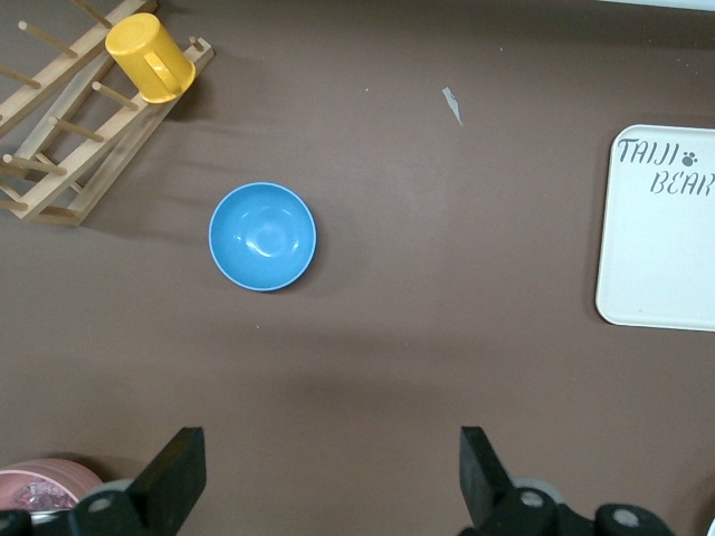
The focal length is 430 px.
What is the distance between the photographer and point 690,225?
1.877 feet

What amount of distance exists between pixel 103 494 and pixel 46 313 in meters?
0.626

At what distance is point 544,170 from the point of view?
0.575 meters

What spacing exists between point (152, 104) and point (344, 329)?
38.0 cm

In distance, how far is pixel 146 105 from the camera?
0.533m

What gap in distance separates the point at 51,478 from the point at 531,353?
25.04 inches

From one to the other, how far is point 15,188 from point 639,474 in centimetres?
94.6

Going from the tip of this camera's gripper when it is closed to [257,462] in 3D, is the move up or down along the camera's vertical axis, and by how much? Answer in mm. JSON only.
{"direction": "down", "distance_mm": 206}

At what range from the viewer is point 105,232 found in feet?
1.953

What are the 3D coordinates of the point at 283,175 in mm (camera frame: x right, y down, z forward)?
(-105, -131, 585)

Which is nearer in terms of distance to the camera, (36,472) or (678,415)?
(36,472)

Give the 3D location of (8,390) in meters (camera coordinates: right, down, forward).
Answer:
(-0.503, 0.168, 0.612)

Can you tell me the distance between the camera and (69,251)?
59.8 centimetres

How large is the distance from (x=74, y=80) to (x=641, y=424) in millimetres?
895

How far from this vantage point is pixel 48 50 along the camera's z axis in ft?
1.914

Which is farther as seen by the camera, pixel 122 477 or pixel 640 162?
pixel 122 477

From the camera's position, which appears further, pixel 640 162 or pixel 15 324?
pixel 15 324

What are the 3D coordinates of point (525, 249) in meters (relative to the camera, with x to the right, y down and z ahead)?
(0.221, -0.031, 0.581)

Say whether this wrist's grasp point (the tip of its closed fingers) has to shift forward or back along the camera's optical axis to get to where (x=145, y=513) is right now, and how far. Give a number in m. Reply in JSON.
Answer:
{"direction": "back", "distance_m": 0.052}

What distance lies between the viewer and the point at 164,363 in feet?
1.980

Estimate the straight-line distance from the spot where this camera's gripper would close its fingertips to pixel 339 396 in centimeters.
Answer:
44.9

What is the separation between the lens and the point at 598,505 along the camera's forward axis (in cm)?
59.7

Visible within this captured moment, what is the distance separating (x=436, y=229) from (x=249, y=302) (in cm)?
27.3

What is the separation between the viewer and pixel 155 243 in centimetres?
59.4

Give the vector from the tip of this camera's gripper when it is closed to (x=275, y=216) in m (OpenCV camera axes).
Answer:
(-0.103, -0.137, 0.407)
